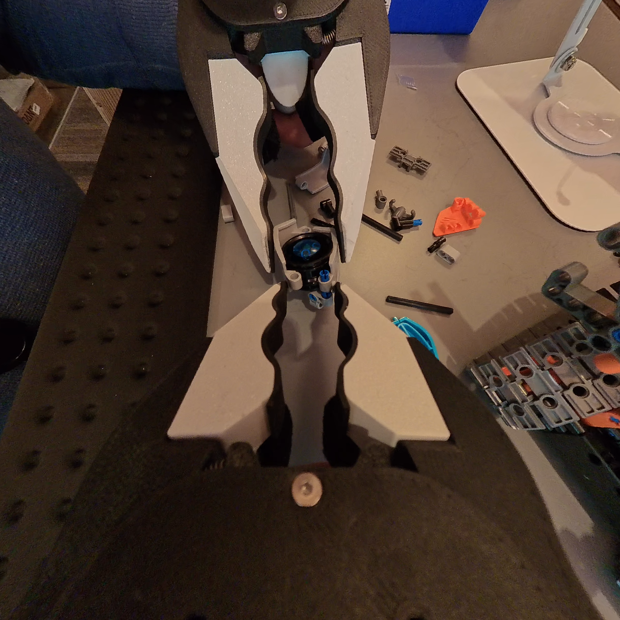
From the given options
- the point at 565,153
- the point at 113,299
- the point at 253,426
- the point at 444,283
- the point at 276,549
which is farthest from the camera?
the point at 565,153

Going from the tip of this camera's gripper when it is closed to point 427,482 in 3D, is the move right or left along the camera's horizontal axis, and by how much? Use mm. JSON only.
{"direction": "right", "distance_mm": 22}

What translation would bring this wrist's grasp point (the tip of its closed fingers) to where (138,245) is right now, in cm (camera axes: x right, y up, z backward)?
(-11.8, 3.0, -2.6)

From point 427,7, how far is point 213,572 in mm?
488

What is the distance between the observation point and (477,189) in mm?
232

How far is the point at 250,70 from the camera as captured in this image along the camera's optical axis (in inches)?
5.28

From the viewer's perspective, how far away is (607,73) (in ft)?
0.98

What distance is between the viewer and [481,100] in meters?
0.27

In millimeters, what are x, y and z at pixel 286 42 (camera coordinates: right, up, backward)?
(-12, 131, -127)

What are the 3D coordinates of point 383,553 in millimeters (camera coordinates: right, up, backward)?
(12, -39, -42)

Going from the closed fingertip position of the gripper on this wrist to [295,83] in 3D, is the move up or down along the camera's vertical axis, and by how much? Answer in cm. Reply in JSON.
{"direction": "up", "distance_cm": 11.2}

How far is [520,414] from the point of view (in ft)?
0.45

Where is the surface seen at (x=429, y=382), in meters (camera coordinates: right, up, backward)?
(0.035, -0.021, -0.076)

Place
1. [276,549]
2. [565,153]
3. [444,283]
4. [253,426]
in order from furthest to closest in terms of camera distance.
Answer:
1. [565,153]
2. [444,283]
3. [253,426]
4. [276,549]

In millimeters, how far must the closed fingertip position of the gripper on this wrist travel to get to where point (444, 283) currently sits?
111

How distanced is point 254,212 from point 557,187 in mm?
270

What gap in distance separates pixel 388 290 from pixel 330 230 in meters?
0.07

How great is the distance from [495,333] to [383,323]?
132 mm

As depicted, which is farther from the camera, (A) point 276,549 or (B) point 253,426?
(B) point 253,426

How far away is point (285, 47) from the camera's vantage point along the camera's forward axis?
5.09 inches

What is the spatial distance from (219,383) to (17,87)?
9.248ft

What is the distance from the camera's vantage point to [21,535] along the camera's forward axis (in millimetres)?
120

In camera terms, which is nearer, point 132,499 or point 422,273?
point 132,499

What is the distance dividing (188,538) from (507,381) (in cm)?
15.4

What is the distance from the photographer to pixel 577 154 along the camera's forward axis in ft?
0.80

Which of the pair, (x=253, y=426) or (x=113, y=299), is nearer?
(x=253, y=426)

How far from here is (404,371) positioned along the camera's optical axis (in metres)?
0.08
